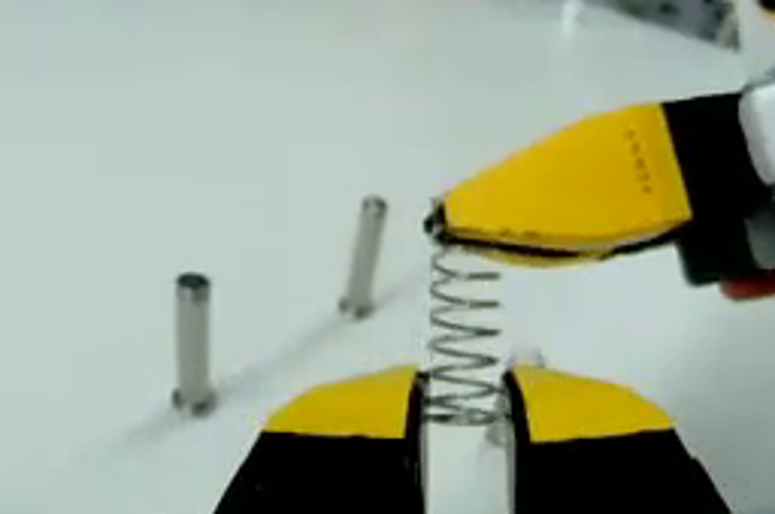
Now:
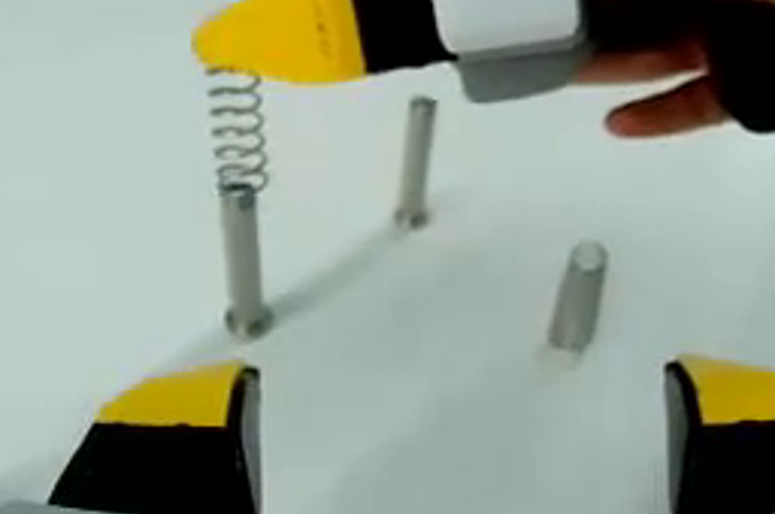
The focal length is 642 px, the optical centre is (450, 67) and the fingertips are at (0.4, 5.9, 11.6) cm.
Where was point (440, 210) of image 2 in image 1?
[384, 303]
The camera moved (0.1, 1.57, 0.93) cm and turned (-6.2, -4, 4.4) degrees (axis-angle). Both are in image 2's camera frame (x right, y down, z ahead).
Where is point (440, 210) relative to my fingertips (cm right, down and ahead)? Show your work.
Match in image 1: (384, 303)
Lens distortion: too large to triangulate
Depth ≈ 29.2 cm
Right of the camera = (x - centre x) · depth / focal length = (440 - 450) · 29.2 / 642 = -0.5 cm
Down from the camera = (y - centre y) · depth / focal length = (210 - 67) · 29.2 / 642 = 6.5 cm
Offset = (right, down, depth) - fingertips = (-0.5, 6.5, 29.2) - (0.4, 5.9, 11.6) = (-0.9, 0.6, 17.6) cm
Would closing now pinch that exact spot? no
